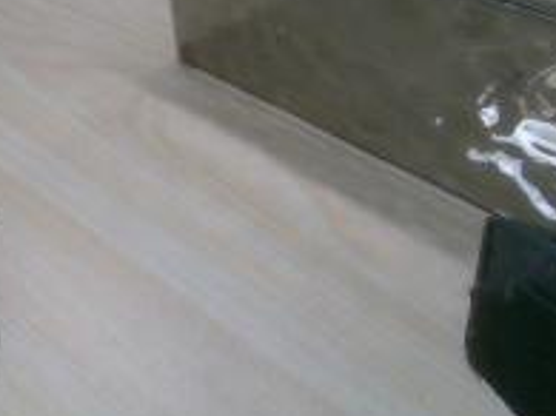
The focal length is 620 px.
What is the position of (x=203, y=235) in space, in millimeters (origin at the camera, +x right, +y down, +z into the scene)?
(-27, 10, 223)

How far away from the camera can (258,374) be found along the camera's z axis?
0.19 metres

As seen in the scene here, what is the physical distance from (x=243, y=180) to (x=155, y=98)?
0.223 feet

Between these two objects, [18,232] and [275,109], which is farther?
[275,109]

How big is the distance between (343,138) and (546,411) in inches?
6.82

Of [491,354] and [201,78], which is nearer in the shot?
[491,354]

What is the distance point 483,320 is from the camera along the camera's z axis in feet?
0.33

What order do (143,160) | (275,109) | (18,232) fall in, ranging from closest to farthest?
(18,232)
(143,160)
(275,109)

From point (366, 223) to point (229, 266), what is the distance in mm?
52

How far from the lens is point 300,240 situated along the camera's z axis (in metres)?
0.22

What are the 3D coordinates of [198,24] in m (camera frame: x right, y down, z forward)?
(-0.035, -0.079, 0.265)

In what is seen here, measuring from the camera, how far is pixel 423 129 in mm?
223

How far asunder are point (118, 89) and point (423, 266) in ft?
0.51

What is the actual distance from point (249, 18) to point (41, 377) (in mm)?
153

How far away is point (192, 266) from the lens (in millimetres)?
213

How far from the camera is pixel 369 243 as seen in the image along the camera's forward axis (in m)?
0.22

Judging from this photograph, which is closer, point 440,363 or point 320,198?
point 440,363

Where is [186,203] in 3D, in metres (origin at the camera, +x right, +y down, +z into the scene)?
(-0.035, -0.002, 0.233)

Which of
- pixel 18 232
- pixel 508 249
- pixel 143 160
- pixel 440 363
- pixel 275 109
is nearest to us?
pixel 508 249

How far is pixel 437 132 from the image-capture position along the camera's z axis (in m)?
0.22

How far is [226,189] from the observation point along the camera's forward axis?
238mm

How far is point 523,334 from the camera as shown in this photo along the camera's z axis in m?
0.09

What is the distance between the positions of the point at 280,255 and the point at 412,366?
55 mm
